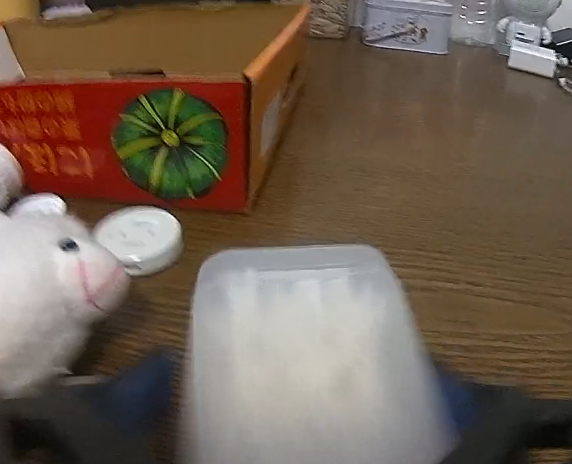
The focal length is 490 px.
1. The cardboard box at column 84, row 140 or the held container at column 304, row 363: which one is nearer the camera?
The held container.
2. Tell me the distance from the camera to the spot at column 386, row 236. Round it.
23 cm.
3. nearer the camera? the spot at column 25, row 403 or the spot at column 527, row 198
The spot at column 25, row 403.
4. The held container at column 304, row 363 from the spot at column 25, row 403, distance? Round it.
6 cm.
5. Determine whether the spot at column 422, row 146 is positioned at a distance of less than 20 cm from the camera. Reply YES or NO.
NO.
